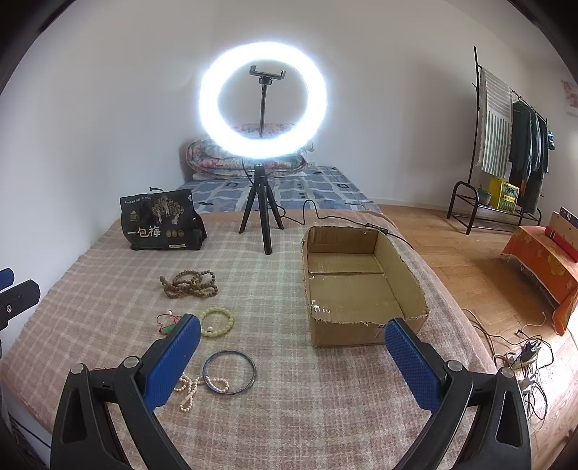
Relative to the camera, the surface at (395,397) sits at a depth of 0.209 m.
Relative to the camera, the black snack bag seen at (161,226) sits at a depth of 0.486 m.
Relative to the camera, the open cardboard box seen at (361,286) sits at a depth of 0.388 m.
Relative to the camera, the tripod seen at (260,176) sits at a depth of 0.480 m.
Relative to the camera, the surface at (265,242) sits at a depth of 0.511 m.
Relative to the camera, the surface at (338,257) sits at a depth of 0.469 m.
